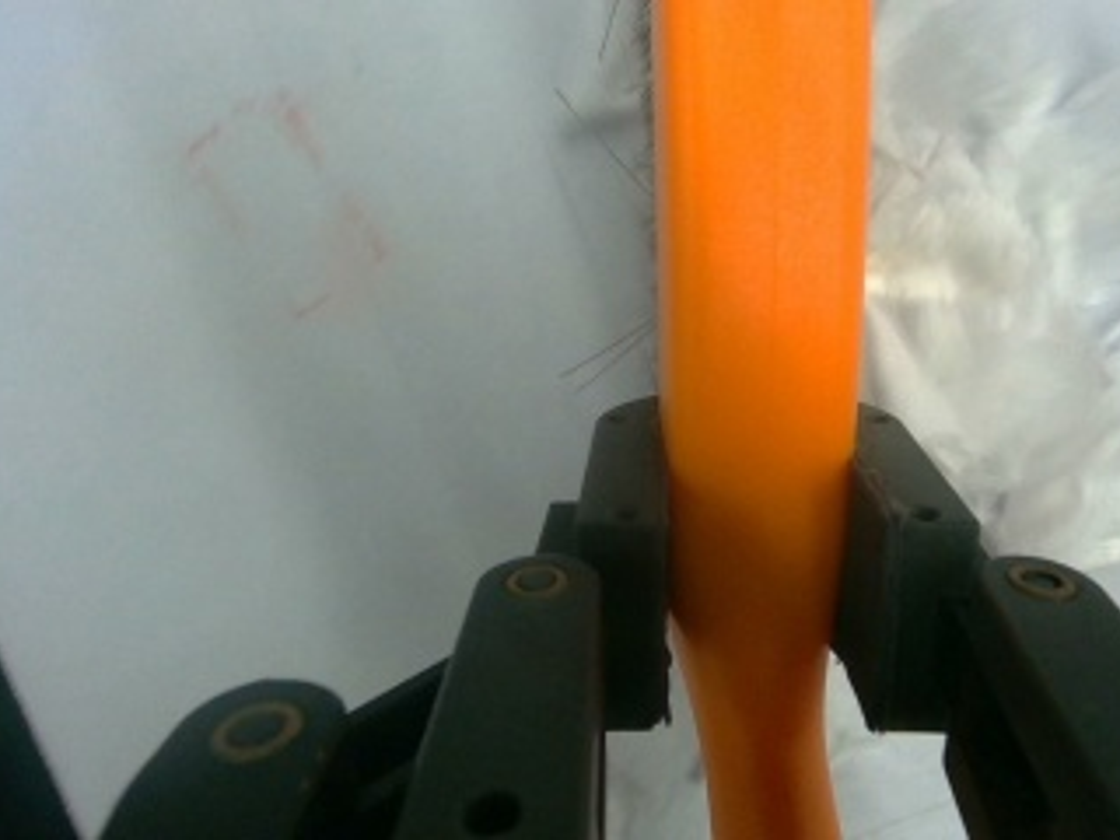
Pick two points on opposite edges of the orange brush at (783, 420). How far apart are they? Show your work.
True size ~ 2.1 cm
Edges: (666, 420), (852, 420)
Apparent size = 852 - 666 = 186 px
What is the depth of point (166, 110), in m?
0.158
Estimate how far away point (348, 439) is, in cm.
15.9
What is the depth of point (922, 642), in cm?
7.7
